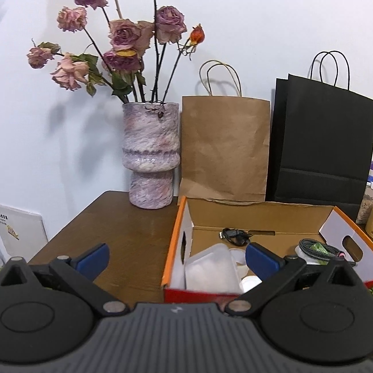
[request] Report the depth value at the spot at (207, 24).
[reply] 16.8 inches
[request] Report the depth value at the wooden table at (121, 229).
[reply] 16.1 inches
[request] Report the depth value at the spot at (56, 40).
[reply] 18.6 inches
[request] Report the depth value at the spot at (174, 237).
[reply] 10.6 inches
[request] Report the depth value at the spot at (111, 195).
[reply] 22.1 inches
